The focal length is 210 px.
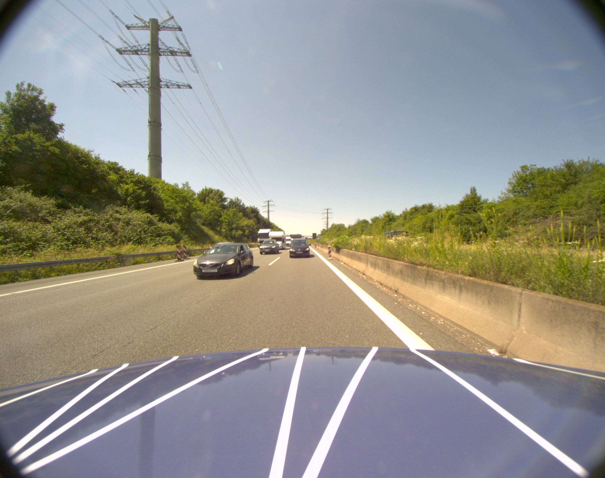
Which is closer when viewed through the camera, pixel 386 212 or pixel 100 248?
pixel 100 248

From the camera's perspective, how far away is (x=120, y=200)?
25.4 metres

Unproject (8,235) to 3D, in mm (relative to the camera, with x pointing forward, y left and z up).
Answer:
(12304, 17116, 355)

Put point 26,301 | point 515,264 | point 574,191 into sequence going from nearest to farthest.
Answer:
1. point 515,264
2. point 26,301
3. point 574,191

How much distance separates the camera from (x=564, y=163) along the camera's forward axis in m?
24.7

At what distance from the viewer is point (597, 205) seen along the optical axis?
19.5m

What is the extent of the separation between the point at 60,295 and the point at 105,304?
2802mm

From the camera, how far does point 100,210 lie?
21.7 meters

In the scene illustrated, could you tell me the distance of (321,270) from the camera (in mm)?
11084

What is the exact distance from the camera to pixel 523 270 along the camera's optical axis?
3174 mm

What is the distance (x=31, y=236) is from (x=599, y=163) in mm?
51070

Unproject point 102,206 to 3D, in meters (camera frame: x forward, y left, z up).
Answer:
(22.11, 20.91, 3.64)

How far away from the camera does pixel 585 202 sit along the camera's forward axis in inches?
829

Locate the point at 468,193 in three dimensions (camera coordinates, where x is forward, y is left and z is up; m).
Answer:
(37.20, -28.83, 8.40)

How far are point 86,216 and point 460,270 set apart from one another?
2754 centimetres

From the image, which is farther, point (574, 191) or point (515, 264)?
point (574, 191)

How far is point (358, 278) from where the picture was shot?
8.76 metres

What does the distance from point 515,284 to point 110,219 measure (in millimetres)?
28877

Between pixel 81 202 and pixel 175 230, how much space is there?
9.16 meters

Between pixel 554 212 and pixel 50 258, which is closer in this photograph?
pixel 50 258

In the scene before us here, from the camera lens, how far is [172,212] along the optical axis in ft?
104

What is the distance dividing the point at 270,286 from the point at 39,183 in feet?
90.0

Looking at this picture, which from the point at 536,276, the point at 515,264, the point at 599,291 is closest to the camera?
the point at 599,291
